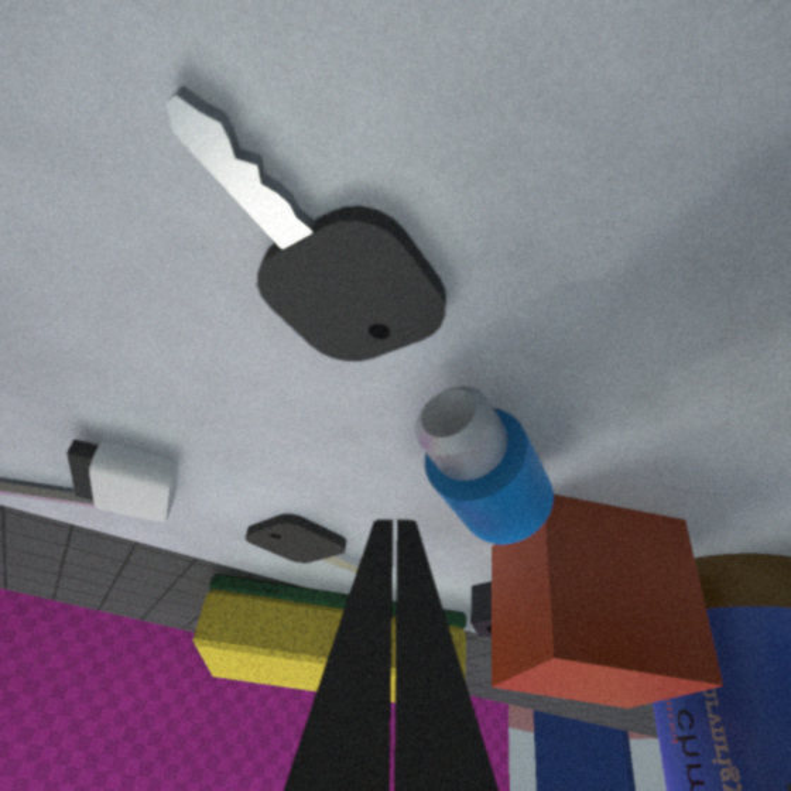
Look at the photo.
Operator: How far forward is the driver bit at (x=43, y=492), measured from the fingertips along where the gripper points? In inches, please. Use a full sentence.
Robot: Depth-wise, along the approach, the driver bit at (x=43, y=492) lies in front of the fingers by 1.1 inches.
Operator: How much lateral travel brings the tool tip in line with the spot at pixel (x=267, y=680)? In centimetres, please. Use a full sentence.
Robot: The off-center distance of the spot at pixel (x=267, y=680) from the gripper centerline is 5.8 centimetres left.
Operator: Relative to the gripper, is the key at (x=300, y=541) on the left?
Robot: yes
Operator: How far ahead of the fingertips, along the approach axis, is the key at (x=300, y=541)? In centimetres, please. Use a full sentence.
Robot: The axial distance from the jaws to the key at (x=300, y=541) is 2.4 centimetres.
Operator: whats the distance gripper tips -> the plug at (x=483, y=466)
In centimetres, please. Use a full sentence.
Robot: The Euclidean distance from the gripper fingertips to the plug at (x=483, y=466) is 3.8 centimetres.
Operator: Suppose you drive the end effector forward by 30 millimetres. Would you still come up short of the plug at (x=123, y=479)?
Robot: no
